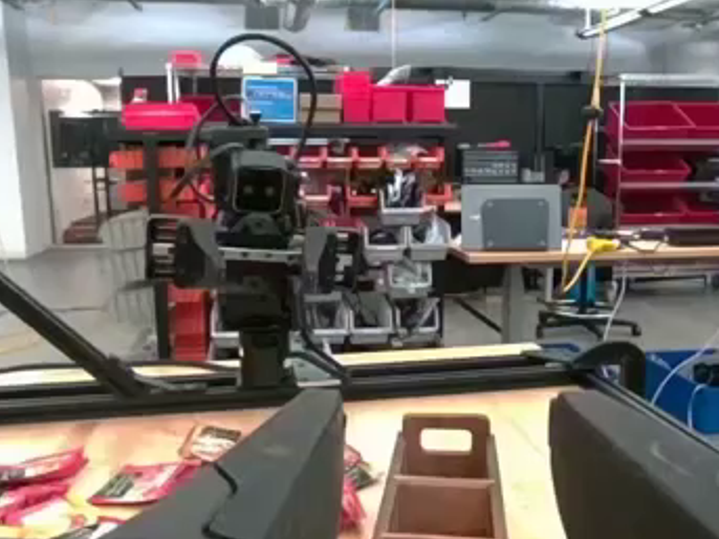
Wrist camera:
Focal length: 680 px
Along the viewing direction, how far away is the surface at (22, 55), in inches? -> The camera is 195.2 inches from the surface at (22, 55).
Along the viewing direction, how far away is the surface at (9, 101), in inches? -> The camera is 193.2 inches from the surface at (9, 101).
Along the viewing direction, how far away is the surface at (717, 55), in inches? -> The camera is 206.0 inches from the surface at (717, 55).
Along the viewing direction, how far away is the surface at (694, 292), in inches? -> The camera is 192.1 inches from the surface at (694, 292).
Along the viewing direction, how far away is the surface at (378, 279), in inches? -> The camera is 89.4 inches from the surface at (378, 279).
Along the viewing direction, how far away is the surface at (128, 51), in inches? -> The camera is 200.3 inches from the surface at (128, 51).
